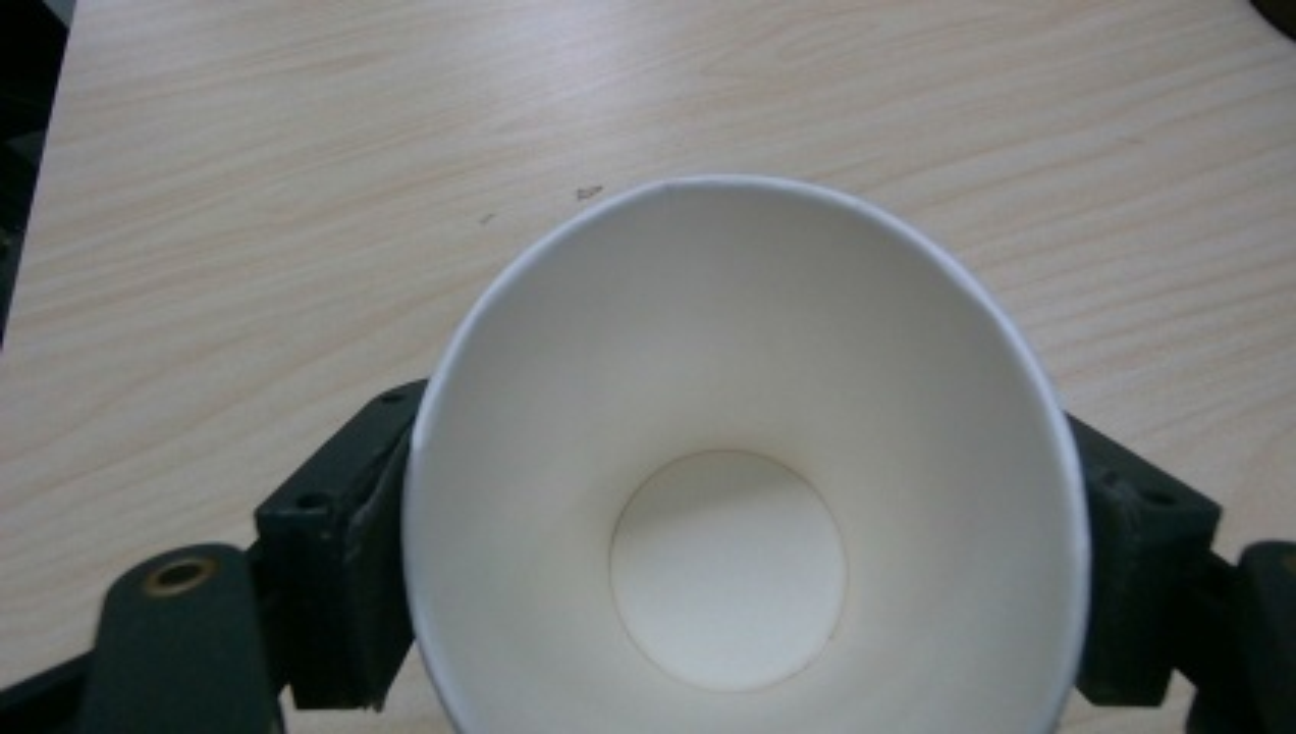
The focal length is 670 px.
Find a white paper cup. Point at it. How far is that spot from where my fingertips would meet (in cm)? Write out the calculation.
Where the fingertips would meet: at (704, 411), depth ≈ 11.4 cm
White paper cup: at (750, 536), depth ≈ 14.9 cm
Ahead = object depth − fingertip depth = 14.9 − 11.4 = 3.5 cm
Right of the fingertips ≈ 1.3 cm
Down from the fingertips ≈ 3.0 cm
Total distance = √(ahead² + right² + down²) = √(3.5² + 1.3² + 3.0²) = 4.8 cm
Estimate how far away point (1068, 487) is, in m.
0.068
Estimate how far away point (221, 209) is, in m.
0.223
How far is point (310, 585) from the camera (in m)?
0.065
